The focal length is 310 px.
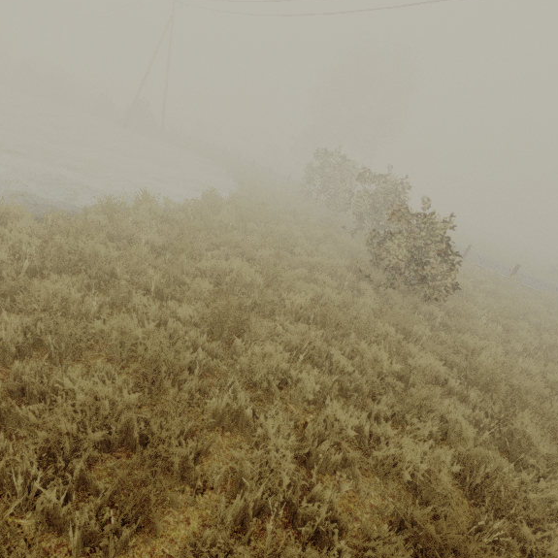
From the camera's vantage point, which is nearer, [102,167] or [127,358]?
[127,358]

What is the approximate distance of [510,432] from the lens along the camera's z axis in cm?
442

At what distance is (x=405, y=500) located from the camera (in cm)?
327

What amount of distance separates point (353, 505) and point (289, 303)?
320 cm

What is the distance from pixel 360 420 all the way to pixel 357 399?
47 cm

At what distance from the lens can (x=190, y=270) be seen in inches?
232

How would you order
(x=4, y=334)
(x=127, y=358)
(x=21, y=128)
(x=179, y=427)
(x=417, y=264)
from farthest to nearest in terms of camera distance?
1. (x=21, y=128)
2. (x=417, y=264)
3. (x=127, y=358)
4. (x=4, y=334)
5. (x=179, y=427)

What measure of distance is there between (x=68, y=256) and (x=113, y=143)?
20.5 m

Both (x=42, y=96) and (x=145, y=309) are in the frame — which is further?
(x=42, y=96)

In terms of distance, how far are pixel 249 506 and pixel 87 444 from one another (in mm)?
1366

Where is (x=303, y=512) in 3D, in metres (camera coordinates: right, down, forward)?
(0.20, 1.95, 2.58)

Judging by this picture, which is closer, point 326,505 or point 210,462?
point 326,505

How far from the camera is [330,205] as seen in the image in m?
17.8

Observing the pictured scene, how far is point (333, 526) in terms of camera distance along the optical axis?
2462 millimetres

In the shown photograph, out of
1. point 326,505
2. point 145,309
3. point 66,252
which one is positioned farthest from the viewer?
point 66,252

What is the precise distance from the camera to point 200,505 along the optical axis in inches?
101

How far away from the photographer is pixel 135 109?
3282 cm

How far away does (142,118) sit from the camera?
1319 inches

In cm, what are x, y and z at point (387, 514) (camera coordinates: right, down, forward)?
(106, 231, 304)

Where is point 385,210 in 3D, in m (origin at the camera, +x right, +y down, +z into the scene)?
(4.82, -3.12, 14.11)

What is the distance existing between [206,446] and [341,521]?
4.32ft

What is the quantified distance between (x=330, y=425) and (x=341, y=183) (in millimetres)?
16081

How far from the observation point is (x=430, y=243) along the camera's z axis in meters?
8.20
